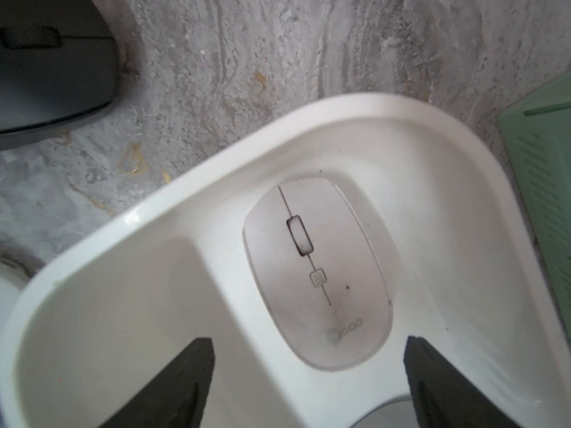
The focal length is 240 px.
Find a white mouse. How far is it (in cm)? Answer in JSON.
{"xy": [316, 271], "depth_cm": 13.8}
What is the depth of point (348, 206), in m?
0.134
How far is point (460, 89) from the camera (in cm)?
13.2
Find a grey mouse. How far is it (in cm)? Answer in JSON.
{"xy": [48, 66], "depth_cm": 9.1}
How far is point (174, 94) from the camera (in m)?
0.121
